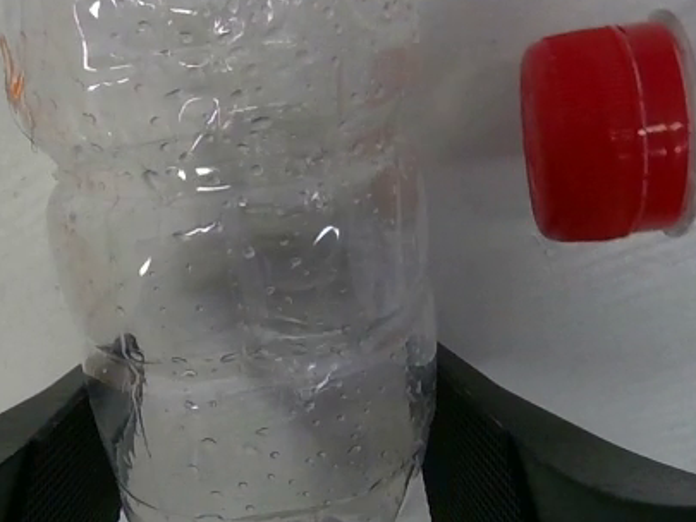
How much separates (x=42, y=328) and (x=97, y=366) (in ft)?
0.205

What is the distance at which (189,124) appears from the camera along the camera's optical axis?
104 mm

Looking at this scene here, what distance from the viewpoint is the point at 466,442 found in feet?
0.361

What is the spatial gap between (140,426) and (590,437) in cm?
7.0

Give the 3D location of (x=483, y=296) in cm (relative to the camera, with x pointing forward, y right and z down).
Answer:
(14.8, 2.9, 0.8)

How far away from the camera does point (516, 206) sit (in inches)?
5.56

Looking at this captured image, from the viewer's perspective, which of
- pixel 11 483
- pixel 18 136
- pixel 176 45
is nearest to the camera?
pixel 11 483

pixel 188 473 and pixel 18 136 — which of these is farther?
pixel 18 136

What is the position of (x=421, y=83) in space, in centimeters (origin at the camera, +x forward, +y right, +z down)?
(13.6, 1.4, -3.5)

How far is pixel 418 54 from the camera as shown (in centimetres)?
13.4

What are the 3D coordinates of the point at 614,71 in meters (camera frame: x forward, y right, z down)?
(0.091, 0.035, -0.025)

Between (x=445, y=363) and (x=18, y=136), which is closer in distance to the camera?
(x=445, y=363)

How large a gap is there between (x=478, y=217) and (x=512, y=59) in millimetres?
32

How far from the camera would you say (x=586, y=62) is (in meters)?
0.093

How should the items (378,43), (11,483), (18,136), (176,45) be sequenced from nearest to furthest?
(11,483) → (176,45) → (378,43) → (18,136)

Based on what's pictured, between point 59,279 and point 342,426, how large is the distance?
0.281 ft

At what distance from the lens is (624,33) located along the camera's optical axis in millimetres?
95

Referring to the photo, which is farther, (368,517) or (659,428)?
(659,428)

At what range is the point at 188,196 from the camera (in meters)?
0.105

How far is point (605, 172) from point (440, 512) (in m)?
0.069

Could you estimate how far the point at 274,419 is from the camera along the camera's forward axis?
0.111 meters

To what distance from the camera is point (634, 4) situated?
0.413ft

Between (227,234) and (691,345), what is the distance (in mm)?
100
